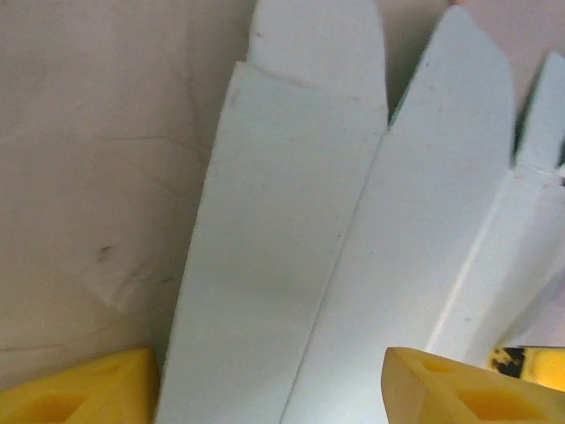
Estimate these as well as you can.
From the look of it, point <342, 370> is 14.0 cm from the camera.
From the look of it, point <559, 416> is 6.1 cm from the camera.
From the look of it, point <126, 382> is 7.3 cm from the camera.
From the look of it, point <547, 300> is 29.9 cm from the camera.
From the look of it, point <8, 226> is 6.4 cm from the camera.
From the look of it, point <411, 299> is 15.4 cm from the camera.
